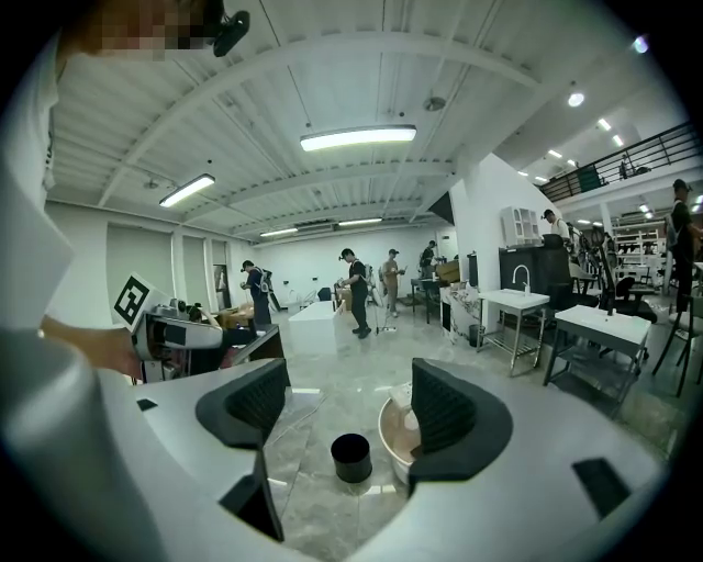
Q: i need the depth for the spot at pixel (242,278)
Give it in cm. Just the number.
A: 502.0
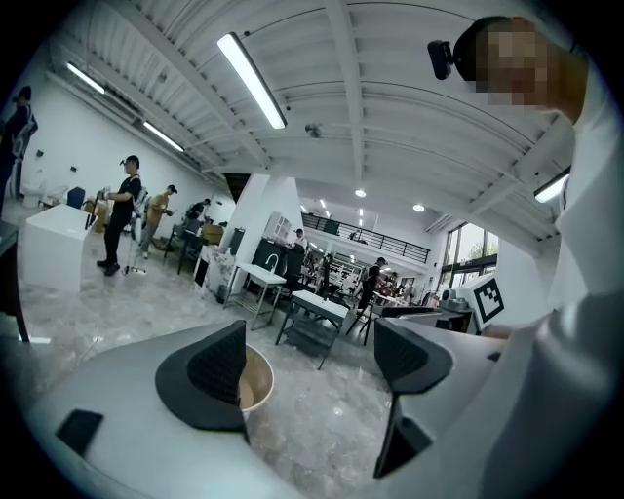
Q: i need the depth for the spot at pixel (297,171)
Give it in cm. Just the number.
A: 259.3
